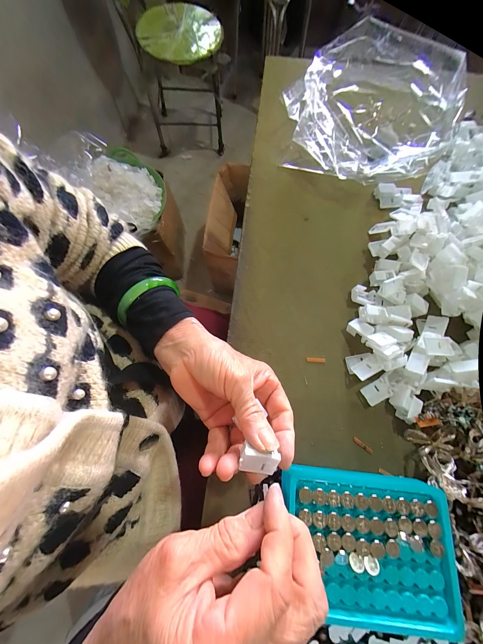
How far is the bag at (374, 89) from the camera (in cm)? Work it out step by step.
Opposite edges: (282, 100), (464, 100)
Physical size ~ 26.3 cm
Apparent size = 464 - 282 = 182 px
Focal length ~ 230 px
Distance = focal length * physical size / apparent size = 230 * 26.3 / 182 = 33.2 cm
